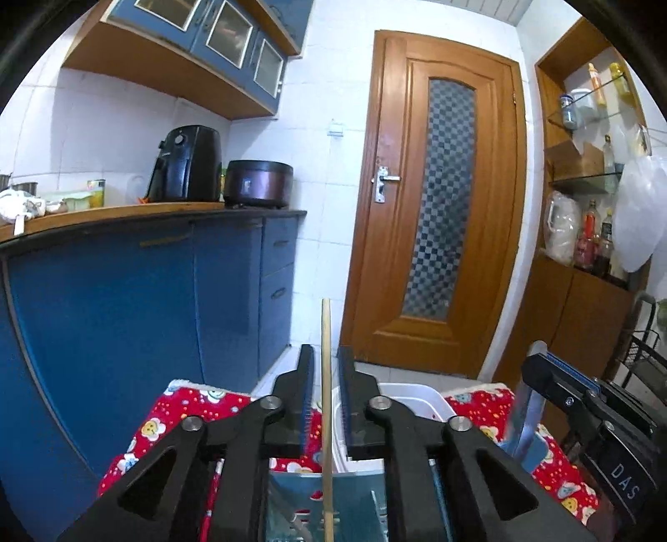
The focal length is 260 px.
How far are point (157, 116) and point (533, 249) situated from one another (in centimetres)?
183.3

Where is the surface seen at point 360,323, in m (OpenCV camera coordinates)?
(0.169, 0.200, 1.347)

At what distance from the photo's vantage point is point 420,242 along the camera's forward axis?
118.7 centimetres

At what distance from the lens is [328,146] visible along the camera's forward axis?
1169 mm

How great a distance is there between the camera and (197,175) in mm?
709

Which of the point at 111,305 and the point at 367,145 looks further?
the point at 367,145

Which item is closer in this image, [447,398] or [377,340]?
[447,398]

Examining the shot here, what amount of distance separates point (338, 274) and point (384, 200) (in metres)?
0.445

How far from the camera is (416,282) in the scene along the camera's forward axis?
124.2cm

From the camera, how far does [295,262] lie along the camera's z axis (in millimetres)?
1367

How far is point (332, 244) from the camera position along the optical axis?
130.0cm

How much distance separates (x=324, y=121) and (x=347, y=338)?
1.163 m

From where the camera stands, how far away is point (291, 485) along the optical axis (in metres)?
0.105

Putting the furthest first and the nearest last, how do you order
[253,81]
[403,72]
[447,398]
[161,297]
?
[403,72] → [253,81] → [161,297] → [447,398]

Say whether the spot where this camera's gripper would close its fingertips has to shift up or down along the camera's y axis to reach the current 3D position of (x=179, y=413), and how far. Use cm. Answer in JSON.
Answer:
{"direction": "down", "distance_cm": 13.1}

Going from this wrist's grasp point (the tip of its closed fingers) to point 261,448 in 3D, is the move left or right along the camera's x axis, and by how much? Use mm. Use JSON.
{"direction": "left", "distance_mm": 19}

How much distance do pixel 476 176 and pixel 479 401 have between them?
1.123m

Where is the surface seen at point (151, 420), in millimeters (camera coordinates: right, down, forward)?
(-228, 174, 239)

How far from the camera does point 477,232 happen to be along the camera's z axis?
3.630ft

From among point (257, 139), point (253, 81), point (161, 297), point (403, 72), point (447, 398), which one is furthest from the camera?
point (257, 139)

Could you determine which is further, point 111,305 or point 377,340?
point 377,340

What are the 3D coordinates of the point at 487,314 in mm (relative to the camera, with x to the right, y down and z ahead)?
(851, 153, 1189)

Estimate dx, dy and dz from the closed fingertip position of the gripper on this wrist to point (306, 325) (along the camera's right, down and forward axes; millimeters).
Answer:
(-123, 195, 1325)

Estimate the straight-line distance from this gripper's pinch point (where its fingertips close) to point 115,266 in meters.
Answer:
0.448

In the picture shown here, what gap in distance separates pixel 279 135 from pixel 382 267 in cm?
89.3

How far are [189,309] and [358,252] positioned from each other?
864 millimetres

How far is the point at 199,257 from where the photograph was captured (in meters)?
0.601
